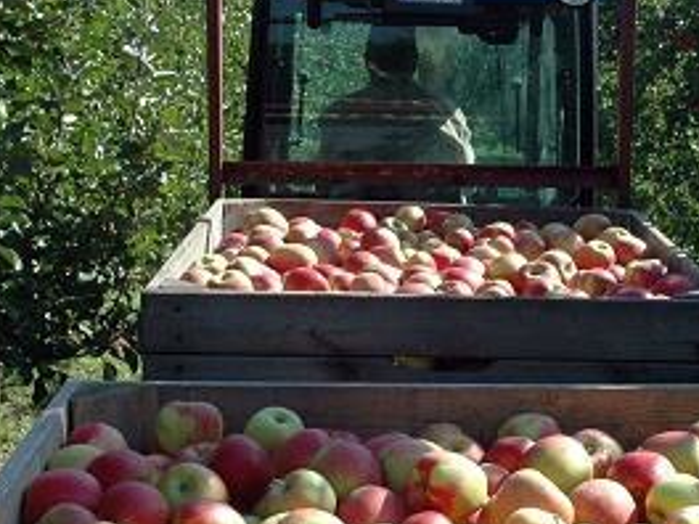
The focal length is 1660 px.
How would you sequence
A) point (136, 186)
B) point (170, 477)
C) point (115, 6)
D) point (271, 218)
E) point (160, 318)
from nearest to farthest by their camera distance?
point (170, 477), point (160, 318), point (271, 218), point (136, 186), point (115, 6)

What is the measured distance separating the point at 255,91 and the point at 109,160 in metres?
0.64

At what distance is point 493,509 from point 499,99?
3.40 meters

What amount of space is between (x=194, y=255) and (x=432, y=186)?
1367 mm

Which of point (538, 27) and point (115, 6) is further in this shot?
point (115, 6)

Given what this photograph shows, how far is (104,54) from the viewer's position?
23.2 ft

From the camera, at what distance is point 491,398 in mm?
3149

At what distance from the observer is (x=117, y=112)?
7.23 m

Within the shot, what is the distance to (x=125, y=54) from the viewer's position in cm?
733

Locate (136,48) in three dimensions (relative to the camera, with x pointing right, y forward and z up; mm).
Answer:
(-959, 7573, 964)

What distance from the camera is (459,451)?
298cm

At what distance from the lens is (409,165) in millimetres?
5444

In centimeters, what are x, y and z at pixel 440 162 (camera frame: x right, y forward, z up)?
(32, 579, 35)

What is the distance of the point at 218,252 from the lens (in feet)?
15.5

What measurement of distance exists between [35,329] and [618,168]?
6.33 ft

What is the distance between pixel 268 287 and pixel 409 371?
2.05 feet

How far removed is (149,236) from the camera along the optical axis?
5899 millimetres

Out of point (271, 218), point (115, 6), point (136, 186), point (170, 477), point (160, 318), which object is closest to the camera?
point (170, 477)

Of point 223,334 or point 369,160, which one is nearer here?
point 223,334

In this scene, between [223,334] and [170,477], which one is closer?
[170,477]

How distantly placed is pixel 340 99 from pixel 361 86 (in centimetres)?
9

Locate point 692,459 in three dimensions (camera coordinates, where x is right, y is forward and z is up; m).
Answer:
(0.61, 2.90, -0.35)

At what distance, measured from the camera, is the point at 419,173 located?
5407 millimetres
